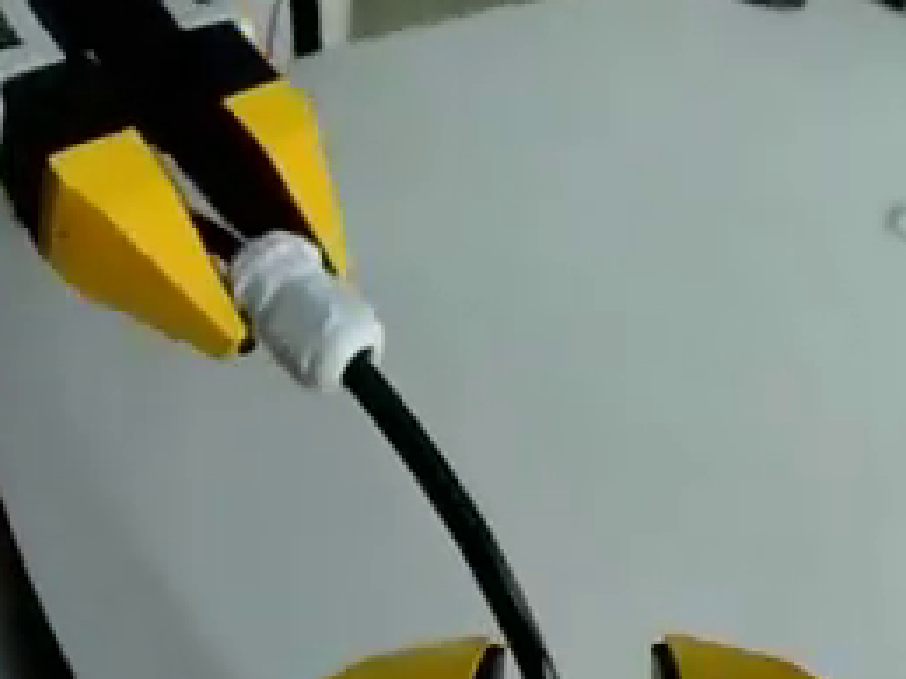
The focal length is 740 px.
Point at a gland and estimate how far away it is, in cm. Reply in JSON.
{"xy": [295, 309], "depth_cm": 12.3}
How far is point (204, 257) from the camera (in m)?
0.122
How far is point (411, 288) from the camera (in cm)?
40.7
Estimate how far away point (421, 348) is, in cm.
37.5
